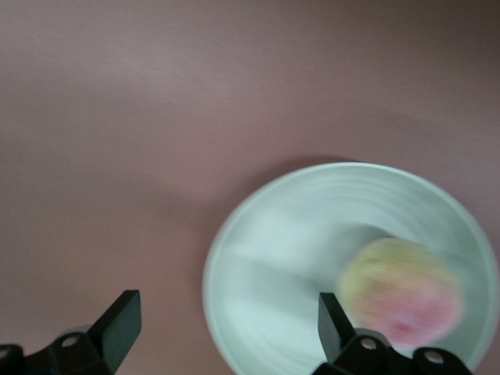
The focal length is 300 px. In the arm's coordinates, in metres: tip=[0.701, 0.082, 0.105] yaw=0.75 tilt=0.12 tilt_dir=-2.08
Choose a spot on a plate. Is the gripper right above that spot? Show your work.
Plate: at (282, 249)
Where the gripper would land: (250, 242)
Gap right in the image ≈ 0.027 m
Gap up in the image ≈ -0.008 m
Image right, in the arm's axes = (cos(yaw), sin(yaw)) = (cos(0.75), sin(0.75)) = (0.732, 0.682)
Image up, in the arm's axes = (-sin(yaw), cos(yaw)) = (-0.682, 0.732)
Move = gap right × image right + gap up × image up = 0.027 × (0.732, 0.682) + (-0.008) × (-0.682, 0.732) = (0.025, 0.013) m
Target = tip + move = (0.701, 0.082) + (0.025, 0.013) = (0.726, 0.095) m
Length of the move = √(0.025² + 0.013²) = 0.028 m
Lined up (within 0.02 m)? 0.028 ≥ 0.02, so no
